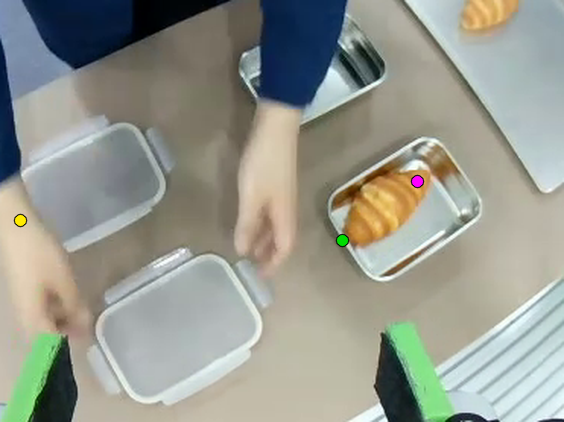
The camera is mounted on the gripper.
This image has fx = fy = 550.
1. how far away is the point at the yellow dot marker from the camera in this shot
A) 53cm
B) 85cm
A) 53cm
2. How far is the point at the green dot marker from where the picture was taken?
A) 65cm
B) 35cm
A) 65cm
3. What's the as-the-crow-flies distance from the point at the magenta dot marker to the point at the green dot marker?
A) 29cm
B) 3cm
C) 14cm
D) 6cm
C) 14cm
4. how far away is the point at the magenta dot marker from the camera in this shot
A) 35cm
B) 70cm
B) 70cm
